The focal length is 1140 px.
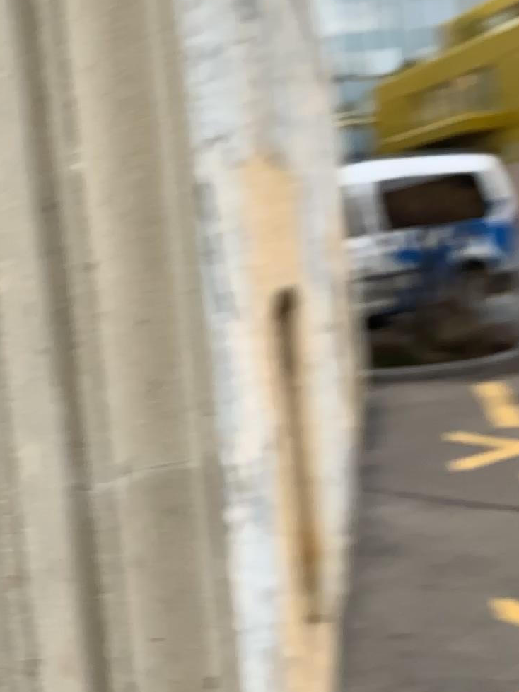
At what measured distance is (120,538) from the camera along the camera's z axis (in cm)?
52

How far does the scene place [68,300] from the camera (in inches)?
19.4

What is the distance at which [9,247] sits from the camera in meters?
0.44

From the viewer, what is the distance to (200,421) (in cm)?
53

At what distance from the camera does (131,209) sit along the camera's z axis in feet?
1.72

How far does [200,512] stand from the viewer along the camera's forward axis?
53 centimetres

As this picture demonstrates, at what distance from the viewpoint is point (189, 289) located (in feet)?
1.72

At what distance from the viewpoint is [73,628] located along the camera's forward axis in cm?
48

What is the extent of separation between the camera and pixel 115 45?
51 centimetres
